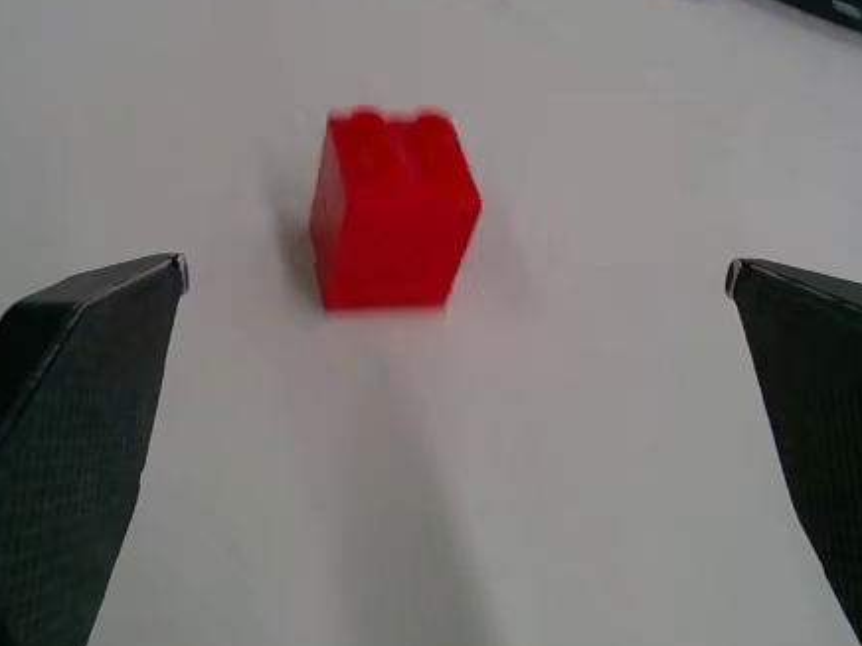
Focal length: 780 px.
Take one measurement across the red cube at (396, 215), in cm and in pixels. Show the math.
True size ≈ 4.7 cm
Edges: (396, 115), (396, 309)
Size in the image = 309 - 115 = 194 px
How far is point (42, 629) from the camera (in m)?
0.063
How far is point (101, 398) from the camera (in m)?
0.075
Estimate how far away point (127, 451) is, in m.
0.081
